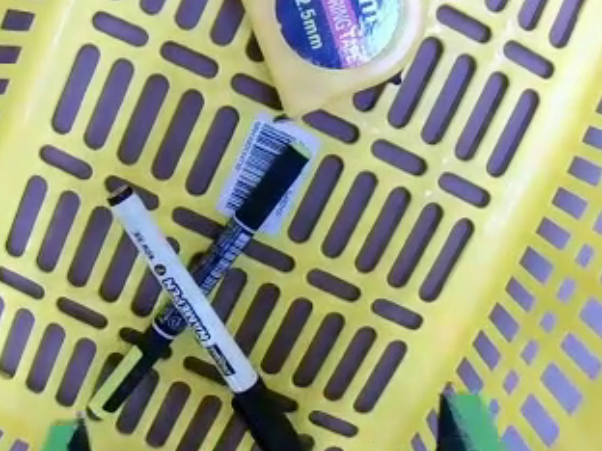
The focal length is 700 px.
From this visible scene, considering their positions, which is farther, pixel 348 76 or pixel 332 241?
pixel 332 241

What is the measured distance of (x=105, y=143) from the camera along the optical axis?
0.246 meters

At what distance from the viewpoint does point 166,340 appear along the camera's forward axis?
0.259 meters

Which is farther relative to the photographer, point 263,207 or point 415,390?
point 415,390

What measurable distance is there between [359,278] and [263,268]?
36 millimetres

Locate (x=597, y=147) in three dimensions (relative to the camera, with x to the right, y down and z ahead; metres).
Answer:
(0.103, -0.026, 0.226)

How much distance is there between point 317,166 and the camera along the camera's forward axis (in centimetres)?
25.0

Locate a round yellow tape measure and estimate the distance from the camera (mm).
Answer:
[332, 6], 214 mm

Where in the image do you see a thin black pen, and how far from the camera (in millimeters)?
(257, 209), 242 millimeters

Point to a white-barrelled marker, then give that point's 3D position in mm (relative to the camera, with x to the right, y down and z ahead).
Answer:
(182,305), at (-41, 28, 240)

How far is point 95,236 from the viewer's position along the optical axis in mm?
255

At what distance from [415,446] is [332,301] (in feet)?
0.216

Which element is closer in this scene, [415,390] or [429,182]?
[429,182]

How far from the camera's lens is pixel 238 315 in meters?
0.265

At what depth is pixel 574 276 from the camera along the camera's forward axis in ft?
0.702

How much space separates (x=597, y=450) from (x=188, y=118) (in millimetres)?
173

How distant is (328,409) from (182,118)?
129 millimetres

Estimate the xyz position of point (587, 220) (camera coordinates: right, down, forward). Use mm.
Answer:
(95, -1, 218)

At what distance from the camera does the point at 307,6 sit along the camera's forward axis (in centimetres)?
21.4

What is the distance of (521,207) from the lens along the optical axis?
0.254m
